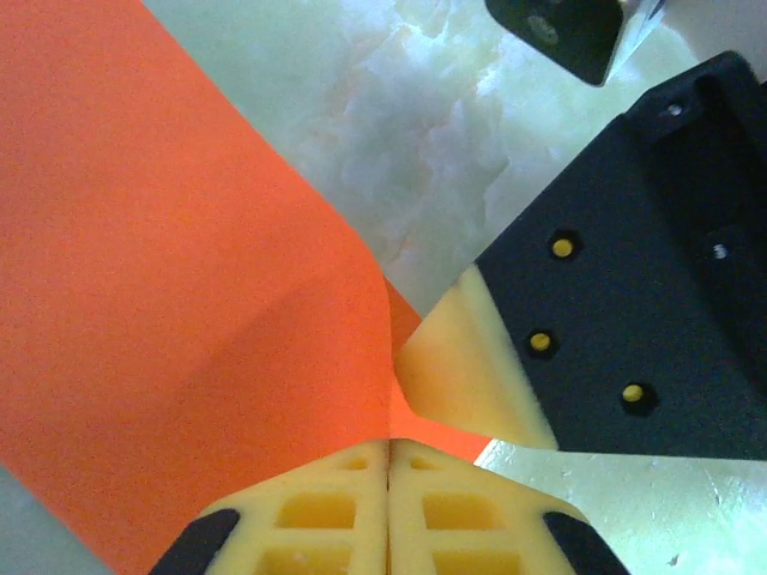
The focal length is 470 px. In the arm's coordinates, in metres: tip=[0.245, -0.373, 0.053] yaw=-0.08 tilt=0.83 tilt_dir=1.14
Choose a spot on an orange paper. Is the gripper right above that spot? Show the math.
Orange paper: at (180, 300)
Spot straight below the gripper: (338, 427)
Offset right in the image ≈ -0.045 m
Offset up in the image ≈ 0.033 m
Image right, in the arm's axes = (cos(yaw), sin(yaw)) = (cos(-0.08), sin(-0.08)) = (0.997, -0.080)
Image up, in the arm's axes = (-sin(yaw), cos(yaw)) = (0.080, 0.997)
Move = offset right × image right + offset up × image up = -0.045 × (0.997, -0.080) + 0.033 × (0.080, 0.997) = (-0.042, 0.037) m
Target = tip + move = (0.245, -0.373) + (-0.042, 0.037) = (0.203, -0.336) m
Length of the move = √((-0.042)² + 0.037²) = 0.056 m
Lined up (within 0.02 m)? 0.056 ≥ 0.02, so no
